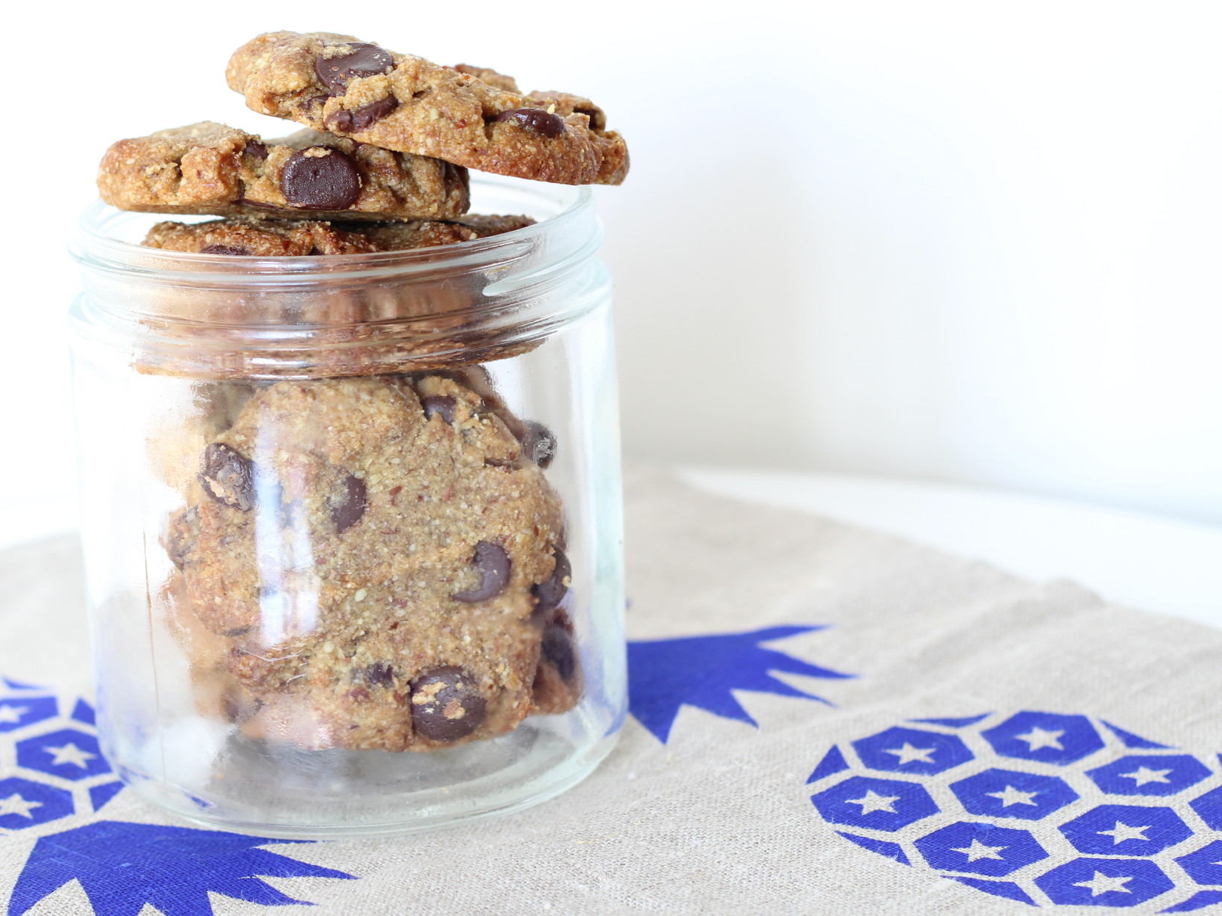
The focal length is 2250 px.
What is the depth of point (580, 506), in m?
0.44
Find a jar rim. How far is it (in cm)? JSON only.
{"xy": [316, 265], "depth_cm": 38.8}
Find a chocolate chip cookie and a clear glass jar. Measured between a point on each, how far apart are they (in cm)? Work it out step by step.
Chocolate chip cookie: pixel (374, 568), depth ≈ 40.0 cm
Clear glass jar: pixel (354, 521), depth ≈ 39.9 cm
Offset in the image plane ≈ 0.9 cm
Depth offset = 40.0 - 39.9 = 0.1 cm
Distance = √(offset in the image plane² + depth offset²) = √(0.9² + 0.1²) = 0.9 cm
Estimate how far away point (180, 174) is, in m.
0.39
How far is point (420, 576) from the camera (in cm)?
40.1
